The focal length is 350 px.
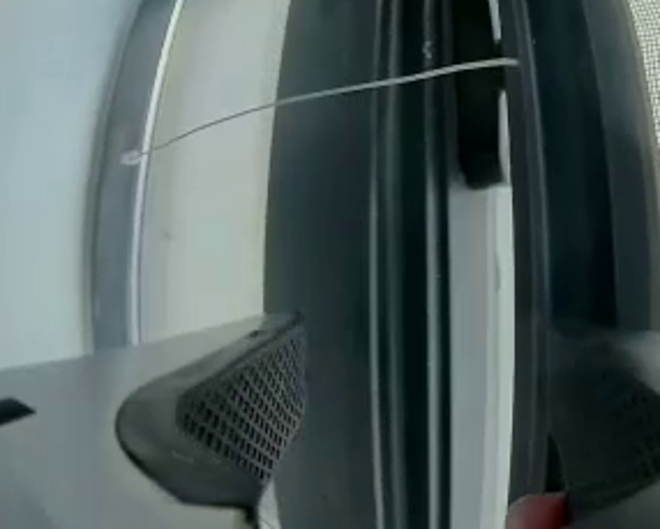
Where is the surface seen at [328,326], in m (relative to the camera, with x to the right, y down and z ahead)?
(-0.001, 0.027, 0.160)

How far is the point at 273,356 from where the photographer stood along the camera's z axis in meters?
0.110

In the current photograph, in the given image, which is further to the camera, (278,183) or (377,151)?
(278,183)

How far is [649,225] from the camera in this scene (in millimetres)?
78

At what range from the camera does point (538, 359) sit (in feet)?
0.330

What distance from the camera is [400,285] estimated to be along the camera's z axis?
0.460ft

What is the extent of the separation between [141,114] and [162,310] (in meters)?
0.377

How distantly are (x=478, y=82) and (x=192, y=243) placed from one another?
1.638 feet

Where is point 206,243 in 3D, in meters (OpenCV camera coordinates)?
(-0.175, -0.024, 0.512)

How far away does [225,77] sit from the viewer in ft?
1.545

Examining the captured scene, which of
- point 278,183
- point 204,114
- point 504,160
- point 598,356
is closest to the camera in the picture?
point 598,356

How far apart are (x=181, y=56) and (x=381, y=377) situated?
69.7 centimetres

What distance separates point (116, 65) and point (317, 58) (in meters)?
0.706

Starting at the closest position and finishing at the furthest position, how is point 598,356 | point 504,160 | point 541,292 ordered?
point 598,356, point 541,292, point 504,160

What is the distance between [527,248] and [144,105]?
2.530 ft

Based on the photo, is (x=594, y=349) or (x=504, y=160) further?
(x=504, y=160)

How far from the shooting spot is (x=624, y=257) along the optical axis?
85 mm

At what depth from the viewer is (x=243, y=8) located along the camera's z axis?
0.442 metres

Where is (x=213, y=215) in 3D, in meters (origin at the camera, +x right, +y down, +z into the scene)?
(-0.163, -0.061, 0.495)

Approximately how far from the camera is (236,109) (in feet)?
1.475

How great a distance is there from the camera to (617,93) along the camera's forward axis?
2.95 inches

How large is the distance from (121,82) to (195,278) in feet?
1.427

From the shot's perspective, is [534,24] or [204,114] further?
[204,114]
